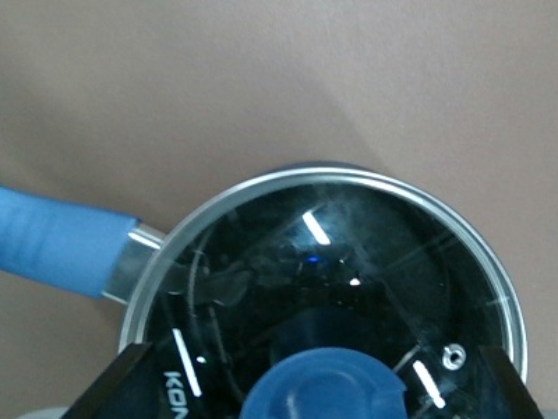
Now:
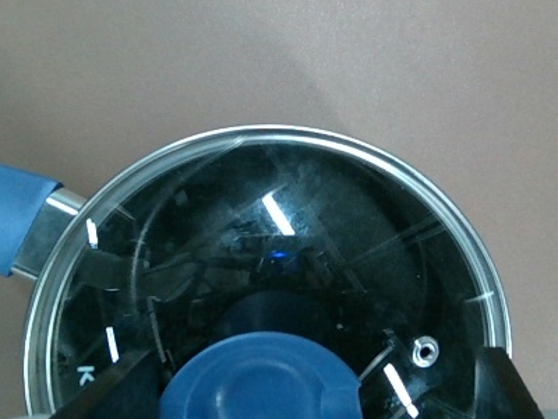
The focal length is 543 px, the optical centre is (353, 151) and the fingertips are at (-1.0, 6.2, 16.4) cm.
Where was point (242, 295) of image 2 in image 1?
[295, 309]
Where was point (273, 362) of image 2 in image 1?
[333, 370]
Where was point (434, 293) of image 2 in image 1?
[459, 305]
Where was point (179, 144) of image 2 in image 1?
[241, 185]
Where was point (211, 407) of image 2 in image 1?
[284, 407]
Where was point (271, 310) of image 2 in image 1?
[323, 324]
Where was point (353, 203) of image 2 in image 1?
[389, 229]
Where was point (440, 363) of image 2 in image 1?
[466, 366]
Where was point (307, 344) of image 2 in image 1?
[363, 357]
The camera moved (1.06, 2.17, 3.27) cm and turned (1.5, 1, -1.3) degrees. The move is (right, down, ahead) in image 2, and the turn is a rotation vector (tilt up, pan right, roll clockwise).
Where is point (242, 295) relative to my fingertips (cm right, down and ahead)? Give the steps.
In image 1: (295, 309)
Lens distortion: small
Corrected for the turn = (295, 309) rotated by (-1.5, -1, 1.3) degrees = (281, 323)
Shift in x = 281 - 242 = 39 px
Pixels from centre = 281 - 353 = -72 px
Depth = (focal length * move right - pixels from centre * move ahead) / shift = (543 * 1.06 - (-72) * 3.27) / 39 = (575.58 - (-235.44)) / 39 = 811.02 / 39 = 20.8 cm
Right of the camera = (x - centre x) * depth / focal length = (242 - 353) * 20.8 / 543 = -4.3 cm
Down from the camera = (y - centre y) * depth / focal length = (295 - 151) * 20.8 / 543 = 5.5 cm
Offset = (right, down, depth) - fingertips = (-4.3, 5.5, 20.8) - (-1.0, 6.2, 16.4) = (-3.3, -0.7, 4.4) cm
Between the fingers? no
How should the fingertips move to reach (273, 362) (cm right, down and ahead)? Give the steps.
In image 1: (333, 370)
Lens distortion: small
Corrected for the turn = (333, 370) rotated by (-1.5, -1, 1.3) degrees = (318, 386)
Shift in x = 318 - 273 = 45 px
Pixels from centre = 318 - 353 = -35 px
Depth = (focal length * move right - pixels from centre * move ahead) / shift = (543 * 1.06 - (-35) * 3.27) / 45 = (575.58 - (-114.45)) / 45 = 690.03 / 45 = 15.3 cm
Right of the camera = (x - centre x) * depth / focal length = (273 - 353) * 15.3 / 543 = -2.3 cm
Down from the camera = (y - centre y) * depth / focal length = (362 - 151) * 15.3 / 543 = 5.9 cm
Offset = (right, down, depth) - fingertips = (-2.3, 5.9, 15.3) - (-1.0, 6.2, 16.4) = (-1.3, -0.3, -1.1) cm
Between the fingers? yes
